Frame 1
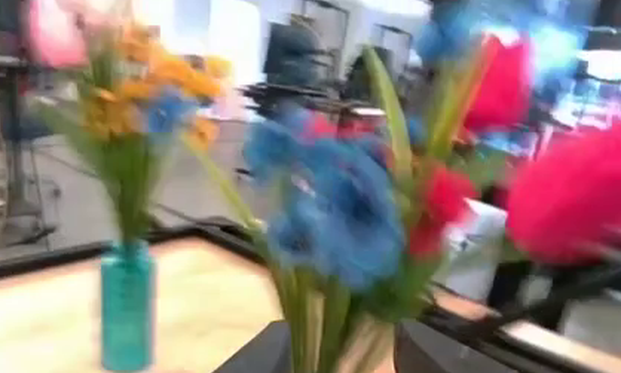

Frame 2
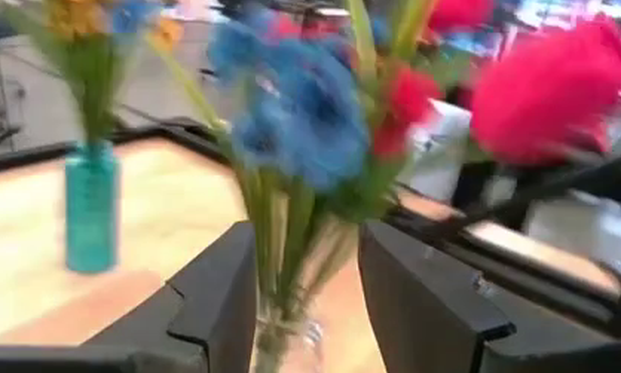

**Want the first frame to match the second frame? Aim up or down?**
Down

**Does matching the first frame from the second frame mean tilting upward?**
Yes

